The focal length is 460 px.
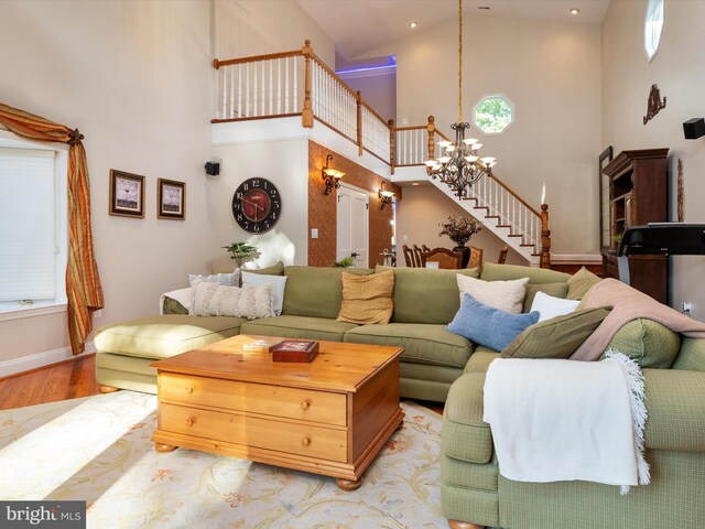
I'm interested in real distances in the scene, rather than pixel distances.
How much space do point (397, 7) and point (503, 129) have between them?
3279mm

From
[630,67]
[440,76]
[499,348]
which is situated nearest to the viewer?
[499,348]

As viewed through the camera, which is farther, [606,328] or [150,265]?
[150,265]

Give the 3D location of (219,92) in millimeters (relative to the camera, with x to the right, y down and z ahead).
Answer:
(-1858, -2413, 6480)

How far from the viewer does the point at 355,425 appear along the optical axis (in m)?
2.17

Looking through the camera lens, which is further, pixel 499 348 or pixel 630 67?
pixel 630 67

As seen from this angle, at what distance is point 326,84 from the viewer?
6.69 m

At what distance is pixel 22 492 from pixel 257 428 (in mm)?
1068

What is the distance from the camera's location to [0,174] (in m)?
4.32

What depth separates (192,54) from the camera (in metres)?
5.99

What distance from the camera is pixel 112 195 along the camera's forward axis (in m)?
4.88

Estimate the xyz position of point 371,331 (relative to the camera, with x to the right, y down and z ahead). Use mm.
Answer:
(142, 490, 3406)

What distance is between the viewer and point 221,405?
2.39m

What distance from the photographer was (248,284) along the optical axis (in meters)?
4.25

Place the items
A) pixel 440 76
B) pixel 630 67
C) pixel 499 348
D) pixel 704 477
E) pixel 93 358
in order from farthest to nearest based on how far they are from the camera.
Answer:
pixel 440 76 → pixel 630 67 → pixel 93 358 → pixel 499 348 → pixel 704 477

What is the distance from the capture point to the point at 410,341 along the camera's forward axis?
3225 millimetres

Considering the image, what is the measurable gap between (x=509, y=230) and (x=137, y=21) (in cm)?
687

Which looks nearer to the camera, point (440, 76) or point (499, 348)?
point (499, 348)

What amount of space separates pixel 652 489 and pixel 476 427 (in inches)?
24.2

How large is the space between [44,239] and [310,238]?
9.80 feet

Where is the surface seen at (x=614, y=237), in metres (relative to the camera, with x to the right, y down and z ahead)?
(3.49, -0.36, 6.18)

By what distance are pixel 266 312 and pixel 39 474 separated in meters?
2.02

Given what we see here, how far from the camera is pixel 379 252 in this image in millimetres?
9461
